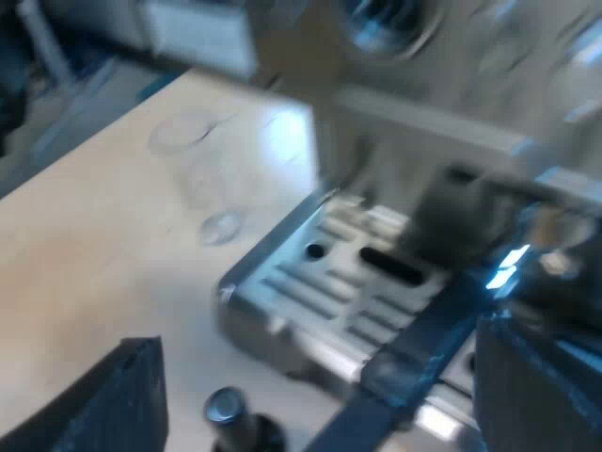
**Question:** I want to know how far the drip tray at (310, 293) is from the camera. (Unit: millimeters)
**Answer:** The camera is 405 millimeters from the drip tray at (310, 293).

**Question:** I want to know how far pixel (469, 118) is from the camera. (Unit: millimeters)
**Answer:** The camera is 188 millimeters from pixel (469, 118).

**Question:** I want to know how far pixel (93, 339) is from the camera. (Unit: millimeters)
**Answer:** The camera is 483 millimeters from pixel (93, 339).

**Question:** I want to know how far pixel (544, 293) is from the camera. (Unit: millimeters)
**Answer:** The camera is 372 millimeters from pixel (544, 293).

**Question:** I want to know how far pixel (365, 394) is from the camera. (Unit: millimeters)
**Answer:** The camera is 233 millimeters from pixel (365, 394).

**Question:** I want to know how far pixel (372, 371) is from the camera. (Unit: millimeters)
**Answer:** The camera is 236 millimeters from pixel (372, 371).

